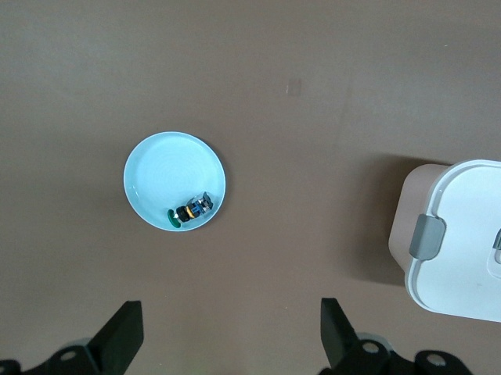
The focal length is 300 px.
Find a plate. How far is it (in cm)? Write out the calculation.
Pixel: (164, 168)
Opposite edges: (123, 181), (225, 181)
Size in the image = 225 - 123 = 102 px
Physical size ≈ 18.6 cm
Distance = focal length * physical size / size in the image = 300 * 18.6 / 102 = 54.7 cm
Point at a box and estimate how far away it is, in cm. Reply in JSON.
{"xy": [462, 233], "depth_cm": 41.7}
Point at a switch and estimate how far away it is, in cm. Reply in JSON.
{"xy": [192, 209], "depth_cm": 54.8}
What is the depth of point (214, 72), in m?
0.519
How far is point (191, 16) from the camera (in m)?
0.500
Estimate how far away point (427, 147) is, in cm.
54.5
